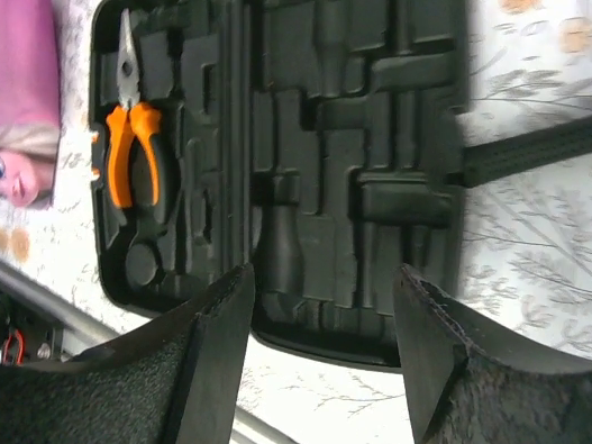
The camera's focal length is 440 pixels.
distance camera to the point at <482, 349> (centimetres) = 7.5
the point at <583, 175> depth from viewpoint (centimetres) = 21.6
farther target (the point at <509, 211>, the point at <180, 39>) = point at <180, 39>
deeper object, the point at <49, 261> vs the point at <502, 83> = point at <49, 261>
Euclidean the point at <292, 39>–the point at <502, 83> (centimetres) = 13.2
